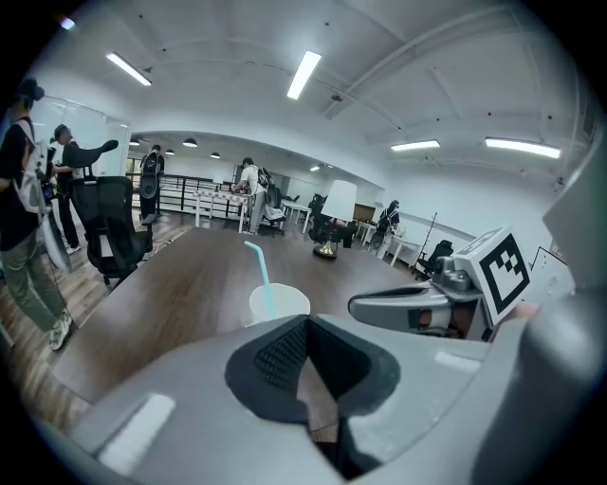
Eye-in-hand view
[request] Could you figure out which of the point at <330, 176> and the point at <421, 293> is farther away?
[reply] the point at <330, 176>
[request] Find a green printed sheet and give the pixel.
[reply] not in the image
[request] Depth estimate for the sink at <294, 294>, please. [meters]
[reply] not in the image
[request] Find the cup. Give the pixel, then the depth in meters.
[reply] <292, 308>, 0.24m
